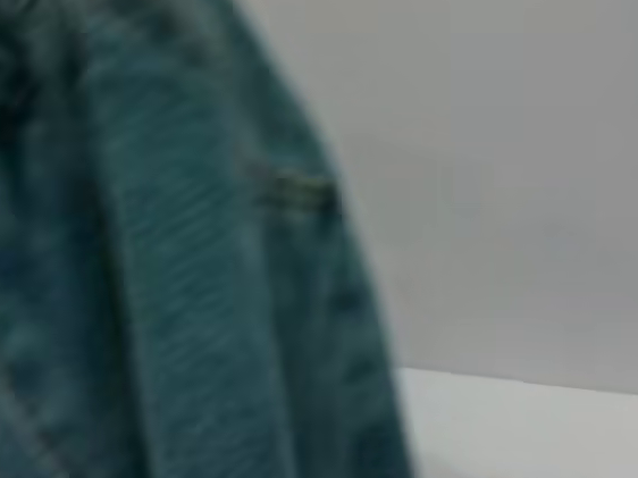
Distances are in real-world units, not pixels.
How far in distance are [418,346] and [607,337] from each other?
0.117 meters

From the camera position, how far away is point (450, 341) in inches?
16.83

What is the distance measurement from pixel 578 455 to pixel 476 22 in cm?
21.8

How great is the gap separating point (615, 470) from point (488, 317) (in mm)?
108

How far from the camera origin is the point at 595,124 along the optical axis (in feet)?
1.070

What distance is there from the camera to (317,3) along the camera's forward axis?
1.238 feet

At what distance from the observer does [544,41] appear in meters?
0.322

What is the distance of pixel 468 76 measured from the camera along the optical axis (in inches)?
13.78

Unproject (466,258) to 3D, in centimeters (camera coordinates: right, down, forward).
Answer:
(8.4, 1.1, 39.6)

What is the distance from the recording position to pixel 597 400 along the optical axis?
1.246ft

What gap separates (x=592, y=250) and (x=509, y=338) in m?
0.078

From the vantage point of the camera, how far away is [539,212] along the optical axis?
1.181 ft

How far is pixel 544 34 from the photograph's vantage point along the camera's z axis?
32.1 cm

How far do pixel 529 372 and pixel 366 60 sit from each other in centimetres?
20.3

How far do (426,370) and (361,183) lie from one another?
0.132 metres

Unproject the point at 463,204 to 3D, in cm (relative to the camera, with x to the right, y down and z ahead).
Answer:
(8.0, -1.9, 38.2)

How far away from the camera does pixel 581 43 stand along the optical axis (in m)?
0.314

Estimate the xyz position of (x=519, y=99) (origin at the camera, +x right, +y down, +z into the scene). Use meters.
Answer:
(0.098, -0.069, 0.340)
